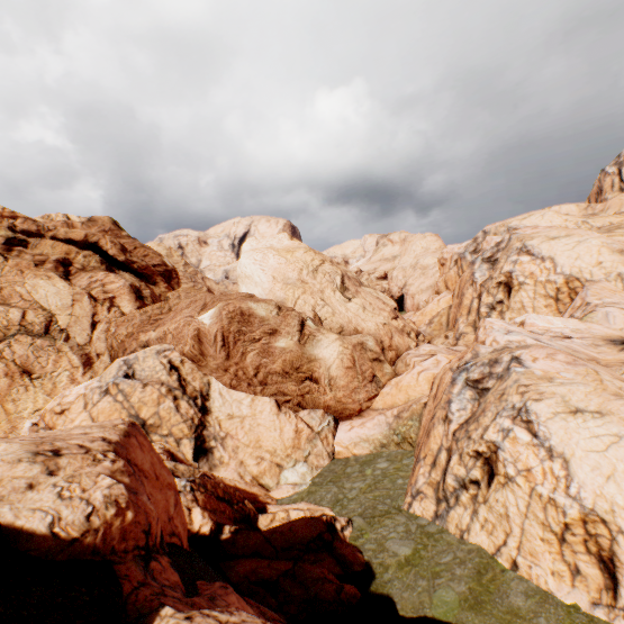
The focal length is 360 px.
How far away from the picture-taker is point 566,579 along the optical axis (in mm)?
11332

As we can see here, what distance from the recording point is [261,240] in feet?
161

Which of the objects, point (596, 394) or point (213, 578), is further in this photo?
point (596, 394)

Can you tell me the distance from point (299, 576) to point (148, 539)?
402 inches

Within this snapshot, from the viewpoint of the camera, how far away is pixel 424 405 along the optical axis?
24.7m

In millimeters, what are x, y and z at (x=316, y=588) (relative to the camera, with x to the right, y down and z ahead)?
(184, 10422, 13121)

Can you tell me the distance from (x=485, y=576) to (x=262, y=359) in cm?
2063

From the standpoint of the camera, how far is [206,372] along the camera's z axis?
29.4 meters

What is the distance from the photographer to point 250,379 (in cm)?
2918

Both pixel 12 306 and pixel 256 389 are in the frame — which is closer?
pixel 256 389

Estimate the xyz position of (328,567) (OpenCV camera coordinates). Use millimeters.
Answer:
(734, 10863, 14829)

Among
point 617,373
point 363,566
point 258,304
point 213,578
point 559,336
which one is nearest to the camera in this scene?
point 213,578

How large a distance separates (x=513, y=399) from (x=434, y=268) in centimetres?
5795

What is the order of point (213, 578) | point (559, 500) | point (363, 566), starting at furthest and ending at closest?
point (363, 566), point (559, 500), point (213, 578)

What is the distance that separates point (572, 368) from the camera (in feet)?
49.4

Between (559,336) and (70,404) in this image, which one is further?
(70,404)

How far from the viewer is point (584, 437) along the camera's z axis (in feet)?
40.1

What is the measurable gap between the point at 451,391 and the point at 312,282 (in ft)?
73.7

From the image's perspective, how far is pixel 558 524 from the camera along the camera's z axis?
38.1ft

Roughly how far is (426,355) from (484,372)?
1469 cm

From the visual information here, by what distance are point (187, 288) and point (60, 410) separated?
59.2 feet

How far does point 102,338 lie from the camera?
34.7 m

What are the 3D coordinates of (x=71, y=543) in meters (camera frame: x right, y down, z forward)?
(-3.55, 3.44, 5.38)
